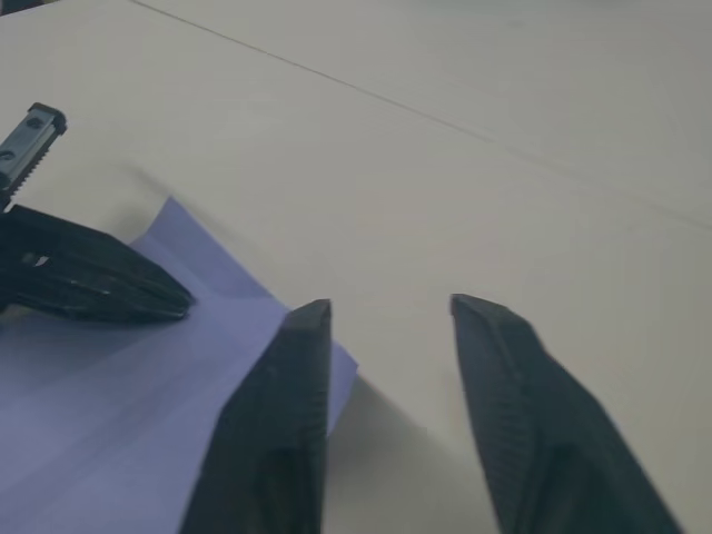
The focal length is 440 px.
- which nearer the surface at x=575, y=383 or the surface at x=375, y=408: The surface at x=575, y=383
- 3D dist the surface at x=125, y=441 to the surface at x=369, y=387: 81 mm
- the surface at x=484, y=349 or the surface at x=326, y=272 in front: The surface at x=484, y=349
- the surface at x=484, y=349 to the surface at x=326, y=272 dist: 107 mm
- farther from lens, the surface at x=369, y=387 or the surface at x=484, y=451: The surface at x=369, y=387
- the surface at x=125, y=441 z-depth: 138 mm
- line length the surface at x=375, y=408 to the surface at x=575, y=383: 70 mm
